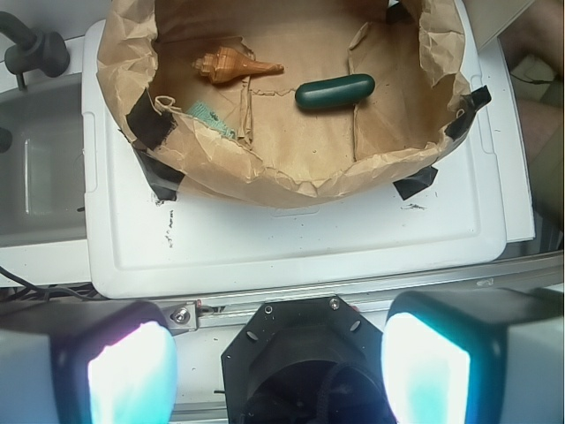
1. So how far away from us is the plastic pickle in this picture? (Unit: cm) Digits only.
26.6
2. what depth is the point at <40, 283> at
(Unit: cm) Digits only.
28.7
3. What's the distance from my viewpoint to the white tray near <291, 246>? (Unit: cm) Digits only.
27.9
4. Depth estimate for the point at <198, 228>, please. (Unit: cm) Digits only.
28.3
